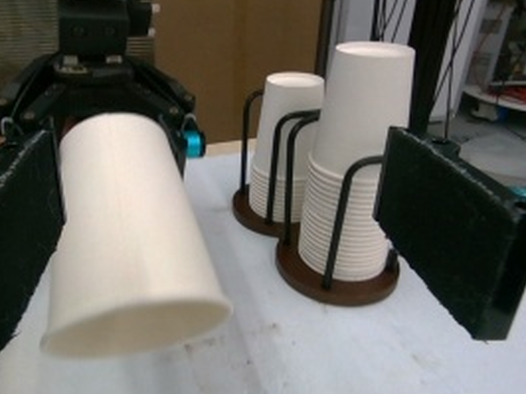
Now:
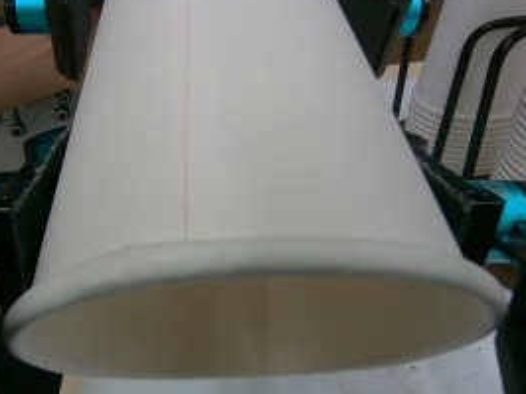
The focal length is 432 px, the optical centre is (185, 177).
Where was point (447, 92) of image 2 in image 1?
[271, 161]
